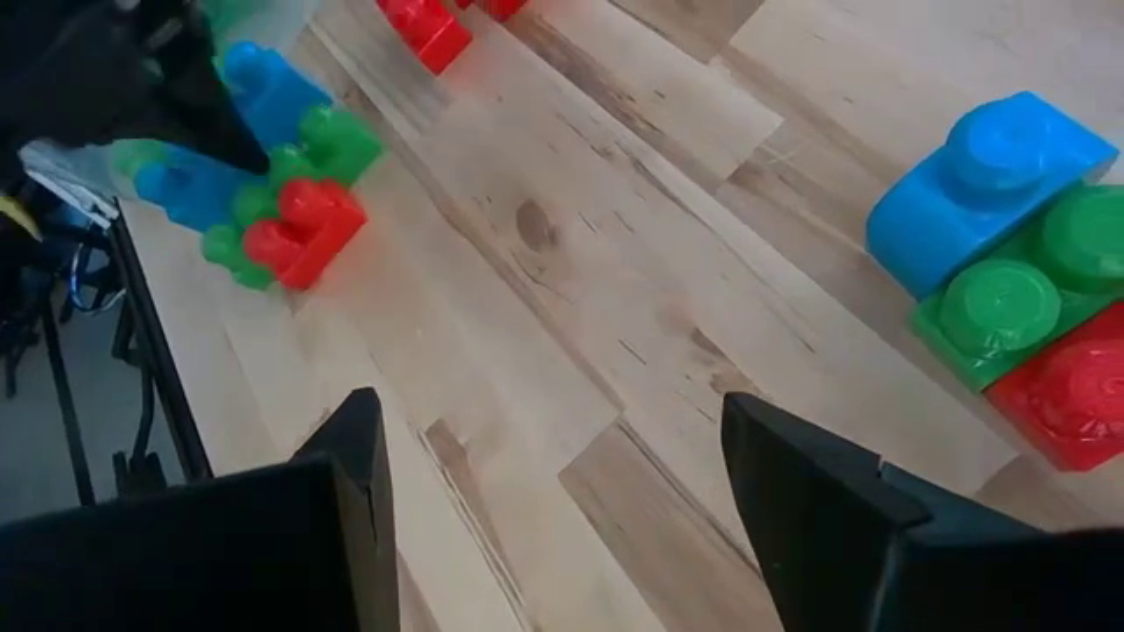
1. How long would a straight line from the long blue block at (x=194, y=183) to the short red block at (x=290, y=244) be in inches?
Looks like 4 inches.
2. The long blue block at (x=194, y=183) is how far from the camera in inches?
Around 14 inches.
